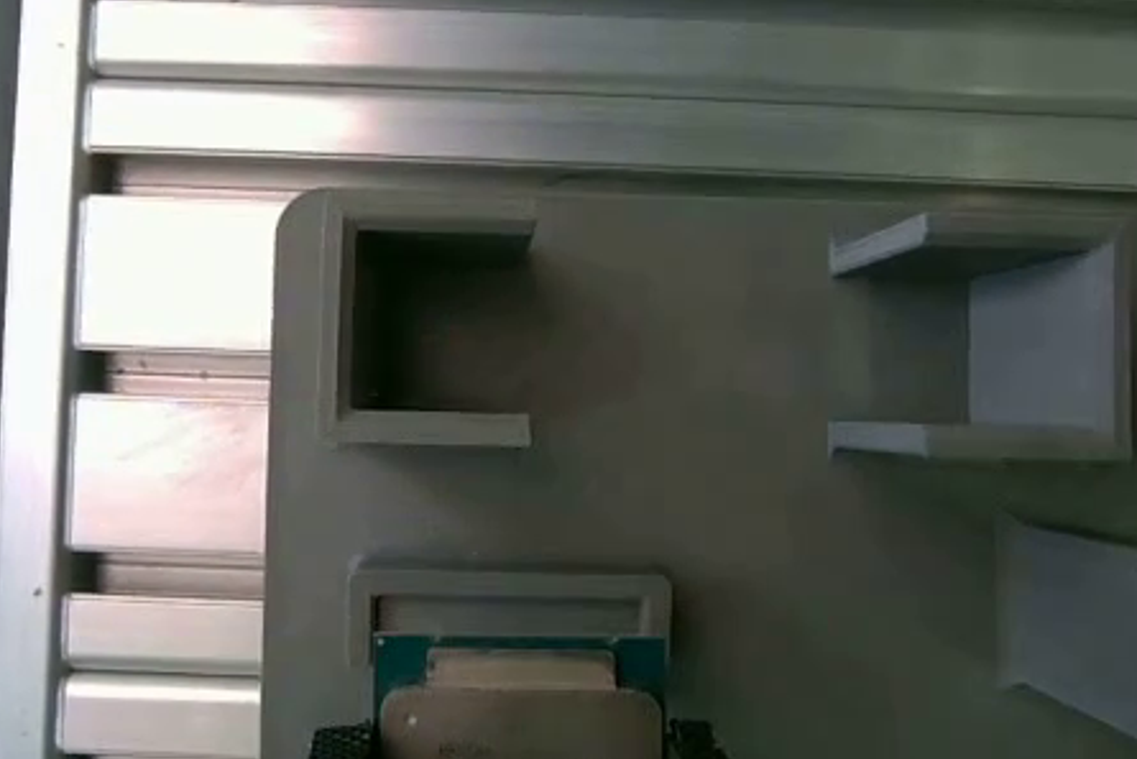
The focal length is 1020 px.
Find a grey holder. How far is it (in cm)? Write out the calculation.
Location: (1007, 305)
Opposite edges: (868, 335), (1126, 338)
Size in pixels = √((1126 − 868)² + (338 − 335)²) = 258 px
Physical size ≈ 4.7 cm
Distance from the camera = focal length × physical size / size in pixels = 1020 × 4.7 / 258 = 18.6 cm
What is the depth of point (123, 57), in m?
0.20
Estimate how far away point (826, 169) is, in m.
0.20
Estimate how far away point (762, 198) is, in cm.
20.5
